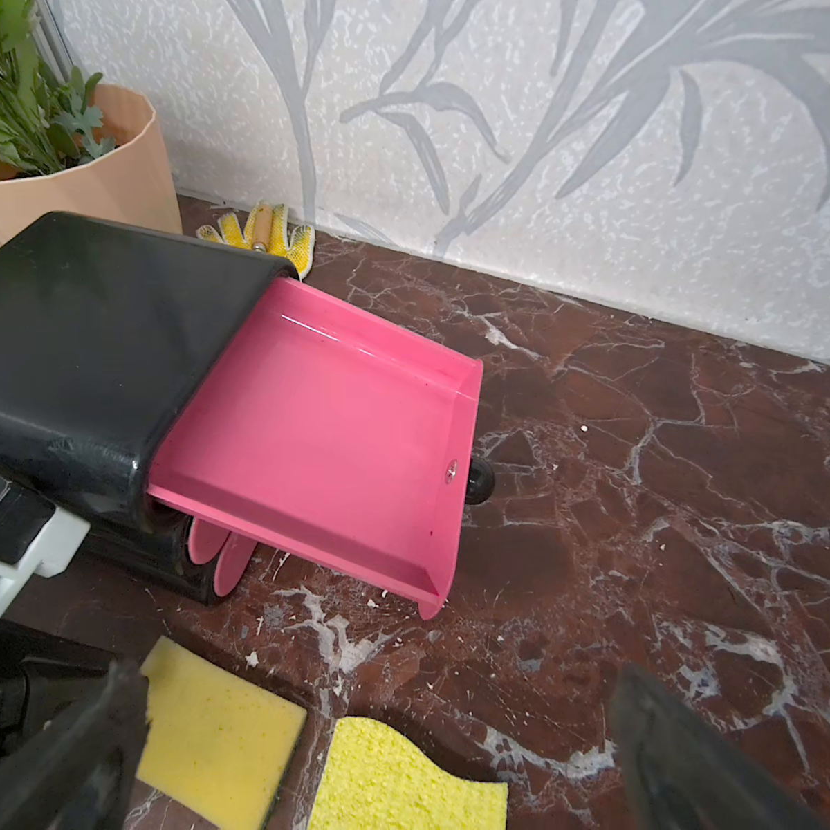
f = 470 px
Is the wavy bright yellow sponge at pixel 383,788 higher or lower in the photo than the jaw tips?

The wavy bright yellow sponge at pixel 383,788 is lower in the photo.

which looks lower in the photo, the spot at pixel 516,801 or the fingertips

In the photo, the spot at pixel 516,801 appears lower than the fingertips.

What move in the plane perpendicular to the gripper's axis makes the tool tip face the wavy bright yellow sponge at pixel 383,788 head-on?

4 mm to the right and 222 mm down, roughly.

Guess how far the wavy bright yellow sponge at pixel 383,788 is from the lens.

The wavy bright yellow sponge at pixel 383,788 sits about 280 mm away.

